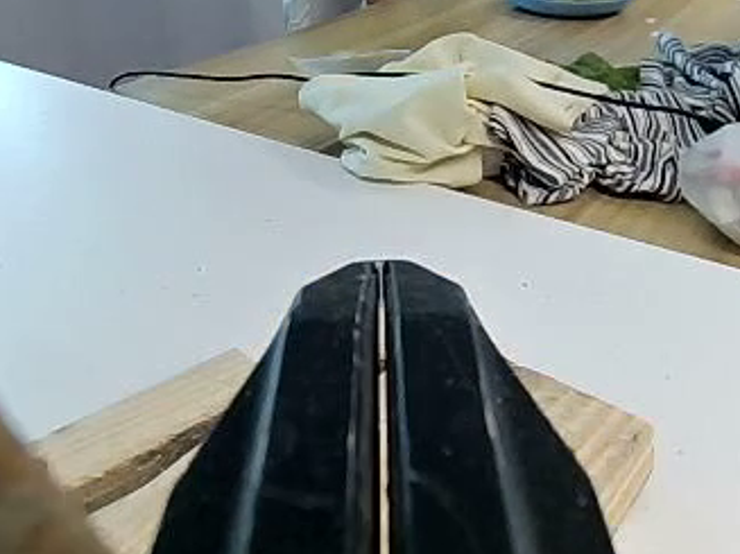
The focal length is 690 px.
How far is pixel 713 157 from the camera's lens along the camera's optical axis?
0.463 metres

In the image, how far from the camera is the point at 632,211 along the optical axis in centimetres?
49.4

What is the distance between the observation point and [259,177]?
0.544 m

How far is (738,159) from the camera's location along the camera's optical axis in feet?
1.455

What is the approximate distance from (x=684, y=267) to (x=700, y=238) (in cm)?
6.6

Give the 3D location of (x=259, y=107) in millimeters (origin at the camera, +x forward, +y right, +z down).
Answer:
(701, -114, -175)

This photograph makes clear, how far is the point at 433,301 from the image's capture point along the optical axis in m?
0.084

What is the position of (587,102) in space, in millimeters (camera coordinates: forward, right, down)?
(545, 173, -139)

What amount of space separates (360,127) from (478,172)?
95mm

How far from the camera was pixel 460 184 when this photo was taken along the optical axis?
1.701ft

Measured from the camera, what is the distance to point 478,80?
51.4 centimetres

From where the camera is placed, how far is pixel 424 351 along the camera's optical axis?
0.245ft

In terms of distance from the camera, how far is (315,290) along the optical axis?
90 millimetres

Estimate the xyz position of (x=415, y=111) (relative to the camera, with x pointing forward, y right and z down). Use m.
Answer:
(0.492, 0.033, -0.120)

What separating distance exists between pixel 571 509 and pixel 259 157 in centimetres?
54.3
